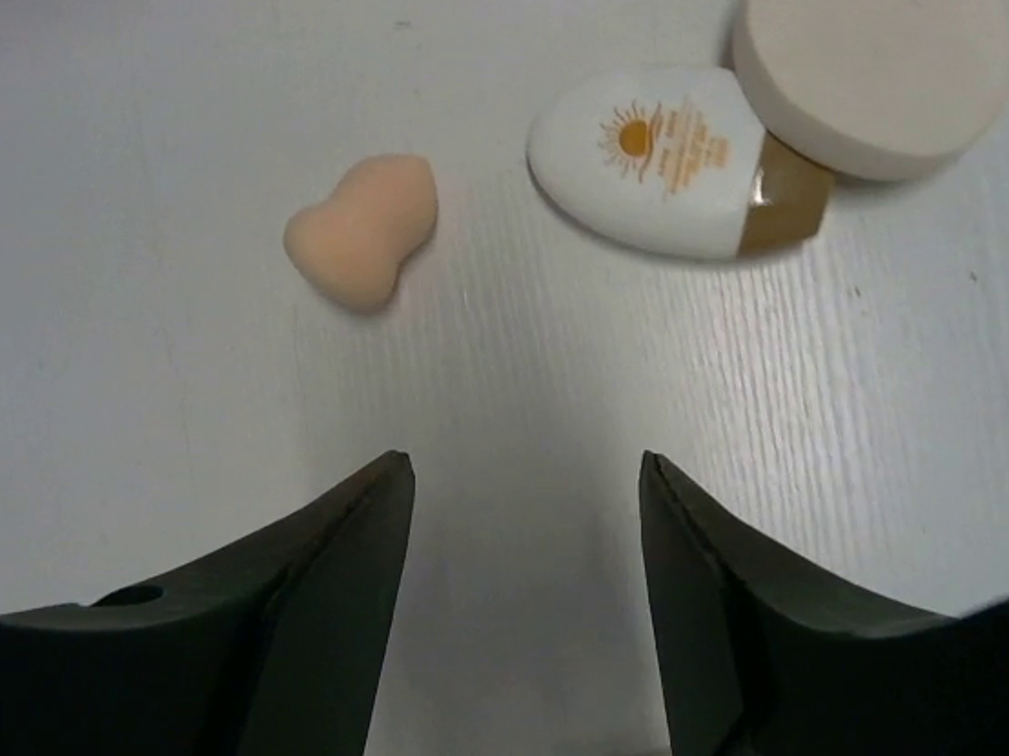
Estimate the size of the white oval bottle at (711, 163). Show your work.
True size: about 9.1 cm
Edges: (530, 163), (813, 163)
Apparent size = 813 - 530 = 283 px
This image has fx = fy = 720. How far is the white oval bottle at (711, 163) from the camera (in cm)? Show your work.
Depth = focal length * true size / apparent size = 720 * 9.1 / 283 = 23.2 cm
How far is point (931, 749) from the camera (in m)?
0.04
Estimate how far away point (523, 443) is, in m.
0.25
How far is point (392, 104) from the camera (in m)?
0.26
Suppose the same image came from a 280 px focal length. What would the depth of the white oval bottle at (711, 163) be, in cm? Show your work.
Depth = focal length * true size / apparent size = 280 * 9.1 / 283 = 9.0 cm
